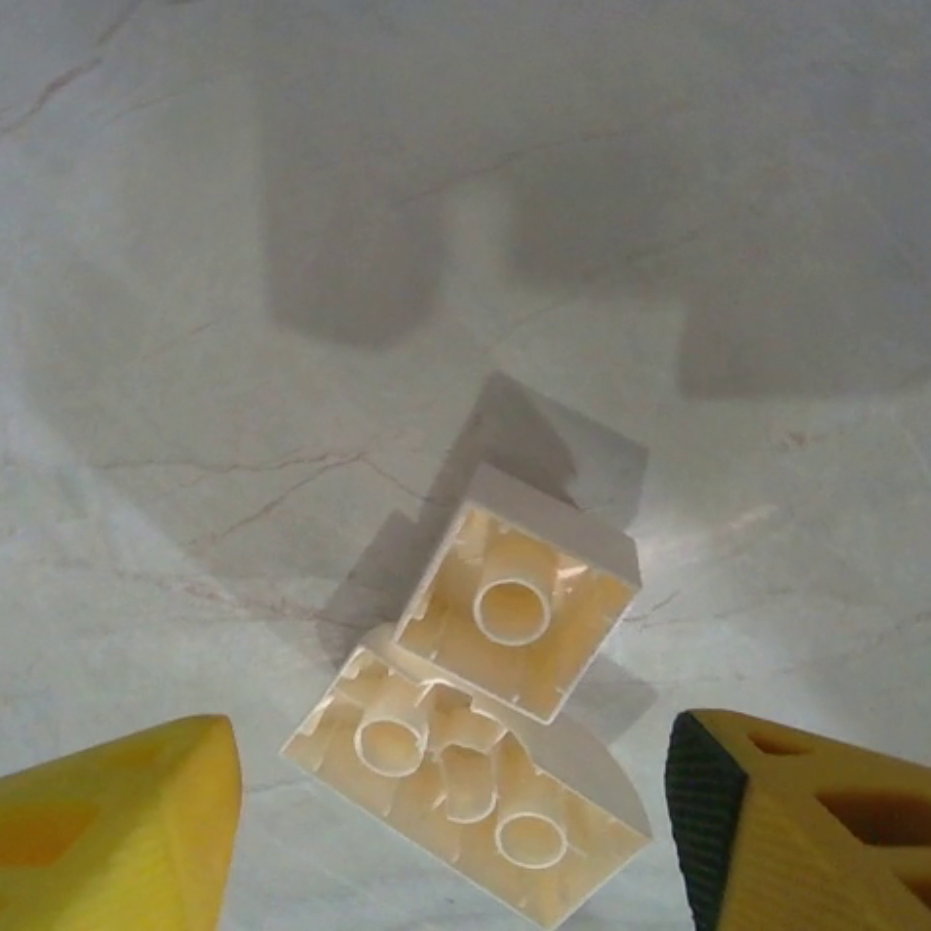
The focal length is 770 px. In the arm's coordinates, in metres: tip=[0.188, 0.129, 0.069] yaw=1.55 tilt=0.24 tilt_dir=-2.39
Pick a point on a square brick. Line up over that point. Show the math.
Square brick: at (526, 596)
Spot straight below the gripper: (490, 607)
Error right in the image ≈ 0.006 m
Error up in the image ≈ 0.001 m
Image right, in the arm's axes = (cos(yaw), sin(yaw)) = (cos(1.55), sin(1.55)) = (0.021, 1.000)
Image up, in the arm's axes = (-sin(yaw), cos(yaw)) = (-1.000, 0.021)
Move = error right × image right + error up × image up = 0.006 × (0.021, 1.000) + 0.001 × (-1.000, 0.021) = (-0.001, 0.006) m
Goal = tip + move = (0.188, 0.129) + (-0.001, 0.006) = (0.187, 0.135) m
Distance to move = √((-0.001)² + 0.006²) = 0.006 m
Lined up already (within 0.02 m)? 0.006 < 0.02, so yes
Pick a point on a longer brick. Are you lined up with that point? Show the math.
Longer brick: at (473, 803)
Spot straight below the gripper: (490, 607)
Error right in the image ≈ -0.003 m
Error up in the image ≈ -0.042 m
Image right, in the arm's axes = (cos(yaw), sin(yaw)) = (cos(1.55), sin(1.55)) = (0.021, 1.000)
Image up, in the arm's axes = (-sin(yaw), cos(yaw)) = (-1.000, 0.021)
Move = error right × image right + error up × image up = -0.003 × (0.021, 1.000) + (-0.042) × (-1.000, 0.021) = (0.042, -0.004) m
Goal = tip + move = (0.188, 0.129) + (0.042, -0.004) = (0.230, 0.125) m
Distance to move = √(0.042² + (-0.004)²) = 0.042 m
Lined up (within 0.02 m)? 0.042 ≥ 0.02, so no
